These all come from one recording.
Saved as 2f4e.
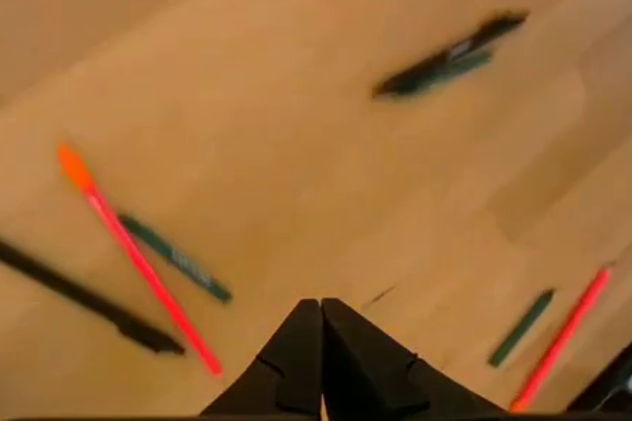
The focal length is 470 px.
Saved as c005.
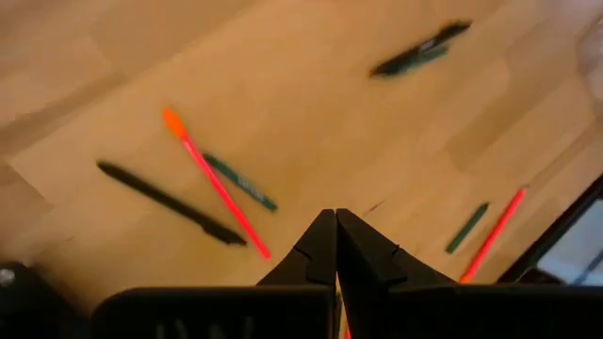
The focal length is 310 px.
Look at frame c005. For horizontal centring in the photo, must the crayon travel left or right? left
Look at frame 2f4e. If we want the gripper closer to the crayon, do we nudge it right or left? right
